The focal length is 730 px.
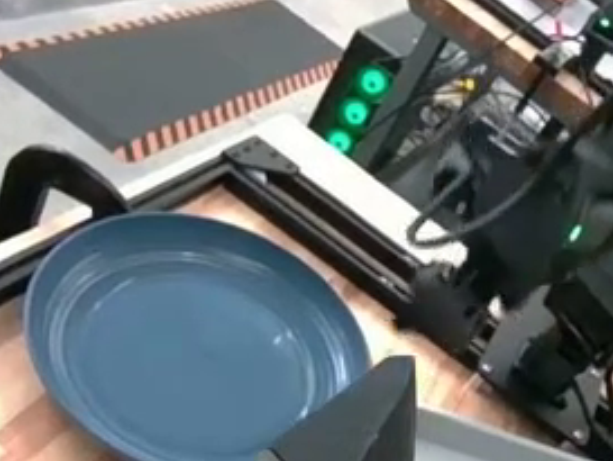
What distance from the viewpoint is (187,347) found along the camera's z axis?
57.8 centimetres

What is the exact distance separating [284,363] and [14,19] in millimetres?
2239

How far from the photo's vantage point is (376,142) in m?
2.350

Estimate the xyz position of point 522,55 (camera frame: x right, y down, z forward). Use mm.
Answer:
(484, -398, 1598)

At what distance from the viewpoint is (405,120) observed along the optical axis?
2.346m

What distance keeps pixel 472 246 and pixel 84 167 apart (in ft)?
1.021

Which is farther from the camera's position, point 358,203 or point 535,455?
point 358,203

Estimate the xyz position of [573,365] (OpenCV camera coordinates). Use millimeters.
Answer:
(249, 127, 645)

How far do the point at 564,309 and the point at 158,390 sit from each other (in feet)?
1.134

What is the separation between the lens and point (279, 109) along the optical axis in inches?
109.33

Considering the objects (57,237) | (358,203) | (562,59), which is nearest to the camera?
(57,237)

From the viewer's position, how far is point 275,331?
621 millimetres

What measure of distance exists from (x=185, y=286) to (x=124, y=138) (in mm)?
1737

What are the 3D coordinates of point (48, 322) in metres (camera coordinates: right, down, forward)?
(-0.165, 0.062, 0.528)

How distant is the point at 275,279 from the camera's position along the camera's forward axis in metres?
0.649

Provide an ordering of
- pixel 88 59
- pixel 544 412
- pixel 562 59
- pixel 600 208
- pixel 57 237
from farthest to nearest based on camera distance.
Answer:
pixel 88 59 > pixel 562 59 > pixel 544 412 > pixel 57 237 > pixel 600 208

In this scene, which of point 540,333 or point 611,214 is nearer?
point 611,214

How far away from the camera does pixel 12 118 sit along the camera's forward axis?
2157 millimetres

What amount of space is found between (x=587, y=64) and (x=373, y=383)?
1.753 meters

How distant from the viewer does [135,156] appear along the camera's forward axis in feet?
7.337

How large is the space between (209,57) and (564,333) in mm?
2391

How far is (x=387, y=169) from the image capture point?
8.408ft

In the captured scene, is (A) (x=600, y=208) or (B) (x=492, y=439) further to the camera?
(B) (x=492, y=439)
